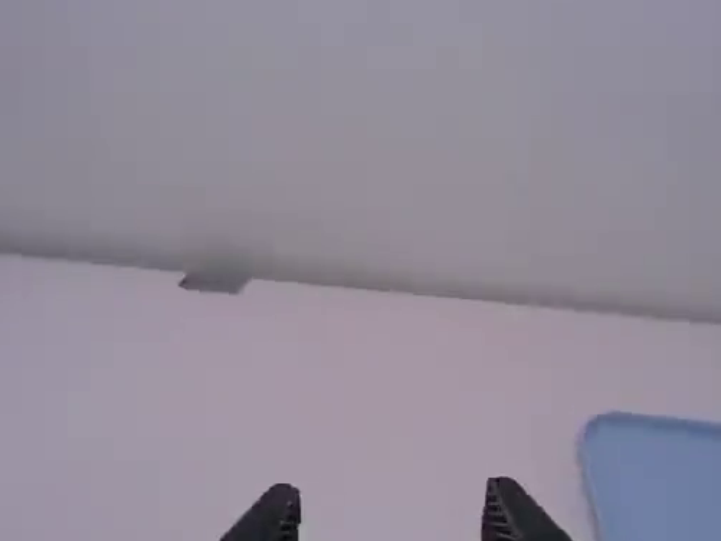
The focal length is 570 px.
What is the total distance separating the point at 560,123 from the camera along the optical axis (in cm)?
50.0

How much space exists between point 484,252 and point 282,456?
295 millimetres

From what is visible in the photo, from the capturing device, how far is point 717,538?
338 mm

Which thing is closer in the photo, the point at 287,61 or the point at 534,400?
the point at 534,400

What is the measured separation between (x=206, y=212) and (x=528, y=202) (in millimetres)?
328

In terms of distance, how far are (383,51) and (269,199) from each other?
183mm

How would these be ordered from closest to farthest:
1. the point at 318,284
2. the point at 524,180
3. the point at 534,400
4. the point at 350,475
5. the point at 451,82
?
1. the point at 350,475
2. the point at 534,400
3. the point at 451,82
4. the point at 524,180
5. the point at 318,284

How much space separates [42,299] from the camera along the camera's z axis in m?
0.562

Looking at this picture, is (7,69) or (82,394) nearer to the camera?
(82,394)

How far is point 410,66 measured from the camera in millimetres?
499

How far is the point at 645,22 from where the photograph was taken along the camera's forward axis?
45.2cm

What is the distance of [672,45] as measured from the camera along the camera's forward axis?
45.6 cm

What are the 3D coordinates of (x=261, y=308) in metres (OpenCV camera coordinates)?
(-0.097, 0.038, 0.558)

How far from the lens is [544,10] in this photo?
0.461 metres

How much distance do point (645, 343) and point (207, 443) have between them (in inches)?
15.71

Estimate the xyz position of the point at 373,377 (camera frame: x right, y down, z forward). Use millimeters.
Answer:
(11, 91, 473)

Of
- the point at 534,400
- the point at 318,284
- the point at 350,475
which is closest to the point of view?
the point at 350,475

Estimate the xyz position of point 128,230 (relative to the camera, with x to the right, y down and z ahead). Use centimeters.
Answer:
(-25.1, -4.2, 62.9)

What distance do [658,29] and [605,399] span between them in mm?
304

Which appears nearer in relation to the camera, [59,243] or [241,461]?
[241,461]

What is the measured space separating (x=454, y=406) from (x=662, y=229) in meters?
0.278

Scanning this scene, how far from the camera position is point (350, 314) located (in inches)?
21.76

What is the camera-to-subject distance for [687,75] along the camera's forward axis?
465mm
